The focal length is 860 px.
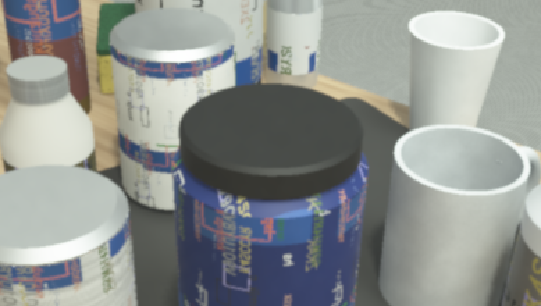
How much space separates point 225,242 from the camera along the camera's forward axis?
0.350 metres

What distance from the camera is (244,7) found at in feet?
1.883

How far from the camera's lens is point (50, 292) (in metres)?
0.318

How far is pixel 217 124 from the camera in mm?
363

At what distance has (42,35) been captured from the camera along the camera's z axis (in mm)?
602

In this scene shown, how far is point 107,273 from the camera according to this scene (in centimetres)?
33.0

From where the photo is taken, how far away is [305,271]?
0.357 m

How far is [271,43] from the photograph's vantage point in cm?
68.3

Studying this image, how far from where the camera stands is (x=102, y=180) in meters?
0.352
